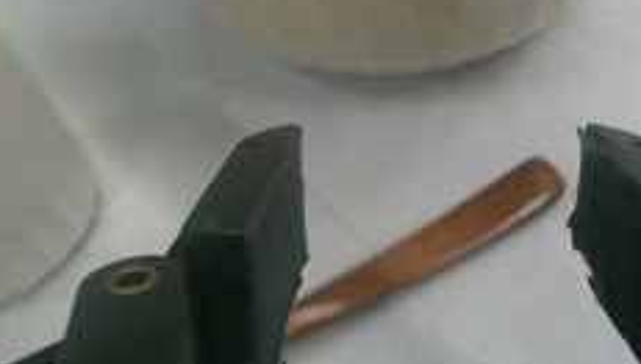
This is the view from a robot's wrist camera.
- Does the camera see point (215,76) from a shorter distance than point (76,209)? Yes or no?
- No.
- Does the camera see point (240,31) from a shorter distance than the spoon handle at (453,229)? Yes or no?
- No.
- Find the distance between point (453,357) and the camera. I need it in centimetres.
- By my estimate, point (453,357) is 16.1 cm from the camera.
